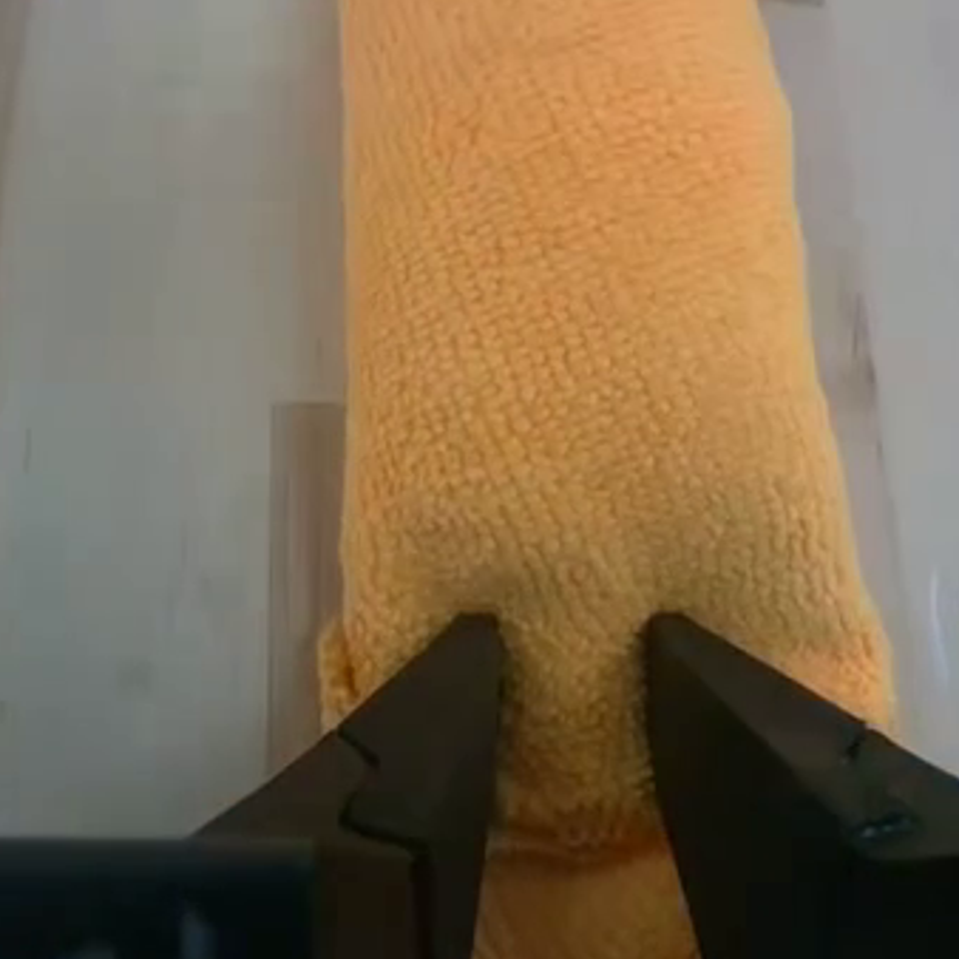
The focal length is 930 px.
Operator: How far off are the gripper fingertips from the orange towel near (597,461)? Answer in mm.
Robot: 23 millimeters
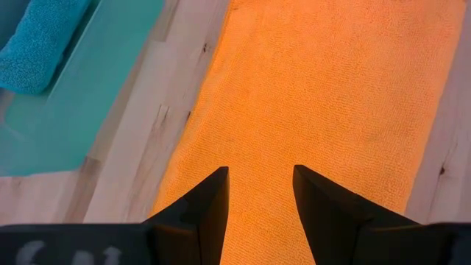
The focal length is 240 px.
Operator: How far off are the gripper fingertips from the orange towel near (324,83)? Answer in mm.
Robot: 144 millimeters
